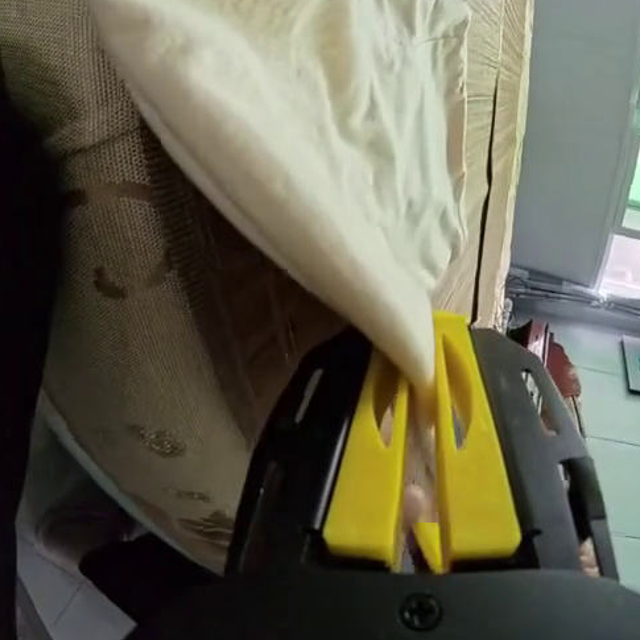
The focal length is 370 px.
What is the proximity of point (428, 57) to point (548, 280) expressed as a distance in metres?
2.735

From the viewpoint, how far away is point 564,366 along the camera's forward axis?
2.110 metres

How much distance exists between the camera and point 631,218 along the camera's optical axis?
6.509 feet

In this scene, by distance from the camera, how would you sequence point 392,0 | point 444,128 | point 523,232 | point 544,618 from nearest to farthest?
point 544,618 → point 392,0 → point 444,128 → point 523,232

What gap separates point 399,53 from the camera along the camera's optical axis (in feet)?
0.694

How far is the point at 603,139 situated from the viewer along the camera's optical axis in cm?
174.2

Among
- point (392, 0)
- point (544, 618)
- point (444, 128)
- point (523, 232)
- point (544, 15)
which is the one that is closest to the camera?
point (544, 618)

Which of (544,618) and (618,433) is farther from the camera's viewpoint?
(618,433)

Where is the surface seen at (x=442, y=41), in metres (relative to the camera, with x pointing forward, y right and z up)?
(0.259, 0.092, 0.244)

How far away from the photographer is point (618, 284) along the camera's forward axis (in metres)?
2.289

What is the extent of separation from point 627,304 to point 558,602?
314.6cm

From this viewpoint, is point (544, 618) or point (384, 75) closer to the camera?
point (544, 618)

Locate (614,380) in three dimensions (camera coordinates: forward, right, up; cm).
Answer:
(199.5, 199.3, -43.2)

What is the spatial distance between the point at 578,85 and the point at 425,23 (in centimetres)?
239.6

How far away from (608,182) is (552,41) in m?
1.020

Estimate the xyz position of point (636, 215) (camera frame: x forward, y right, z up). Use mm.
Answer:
(1952, 2221, 785)

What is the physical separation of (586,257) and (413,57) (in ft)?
9.028

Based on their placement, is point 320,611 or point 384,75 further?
point 384,75

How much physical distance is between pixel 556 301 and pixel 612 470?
4.597ft

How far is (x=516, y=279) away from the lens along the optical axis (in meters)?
2.532

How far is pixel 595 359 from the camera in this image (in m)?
2.178

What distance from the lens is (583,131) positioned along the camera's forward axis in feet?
5.872

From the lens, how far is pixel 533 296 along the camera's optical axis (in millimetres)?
2528
